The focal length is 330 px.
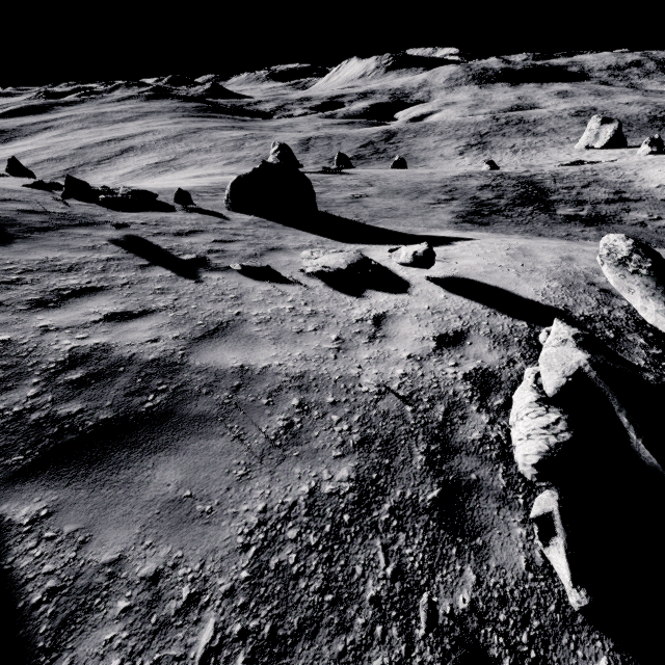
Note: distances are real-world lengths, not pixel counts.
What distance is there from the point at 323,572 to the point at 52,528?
1.78 metres

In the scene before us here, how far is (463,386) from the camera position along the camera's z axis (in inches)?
140

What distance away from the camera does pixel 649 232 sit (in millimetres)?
15273

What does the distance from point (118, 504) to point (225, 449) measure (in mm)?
783

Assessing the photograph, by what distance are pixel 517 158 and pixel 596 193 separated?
128ft

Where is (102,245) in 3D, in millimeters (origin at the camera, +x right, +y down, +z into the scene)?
(-4426, -1669, 6395)

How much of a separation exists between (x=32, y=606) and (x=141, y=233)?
727 centimetres

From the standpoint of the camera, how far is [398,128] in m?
79.1

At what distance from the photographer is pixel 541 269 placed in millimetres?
7086

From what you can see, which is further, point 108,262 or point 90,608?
point 108,262

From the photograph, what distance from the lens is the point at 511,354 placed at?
4.08 meters

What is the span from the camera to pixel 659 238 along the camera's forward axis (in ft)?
47.9

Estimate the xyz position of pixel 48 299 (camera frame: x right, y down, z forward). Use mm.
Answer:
(-3649, -420, 4270)

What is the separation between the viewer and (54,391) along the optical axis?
9.84 feet

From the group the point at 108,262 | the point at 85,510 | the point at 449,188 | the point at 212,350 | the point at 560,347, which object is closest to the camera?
the point at 85,510

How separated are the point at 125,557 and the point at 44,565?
45 cm

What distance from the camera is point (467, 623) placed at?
6.40ft

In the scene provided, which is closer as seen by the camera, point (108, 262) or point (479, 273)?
point (108, 262)

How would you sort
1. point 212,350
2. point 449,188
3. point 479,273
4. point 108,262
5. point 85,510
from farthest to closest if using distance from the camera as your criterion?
point 449,188 → point 479,273 → point 108,262 → point 212,350 → point 85,510

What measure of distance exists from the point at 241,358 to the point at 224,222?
7.18 metres

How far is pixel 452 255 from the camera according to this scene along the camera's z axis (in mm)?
7941

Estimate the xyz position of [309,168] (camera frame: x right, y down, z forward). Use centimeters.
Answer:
(-379, -2653, 5391)

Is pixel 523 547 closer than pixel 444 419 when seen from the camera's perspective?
Yes
